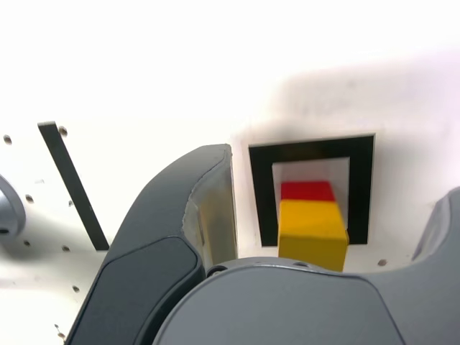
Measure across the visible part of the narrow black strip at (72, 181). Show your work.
True size ≈ 14.7 cm
Edges: (45, 123), (104, 249)
Size in pixels = √((104 − 45)² + (249 − 123)²) = 139 px
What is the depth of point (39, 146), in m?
0.267
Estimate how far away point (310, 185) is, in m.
0.231
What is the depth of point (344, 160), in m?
0.225
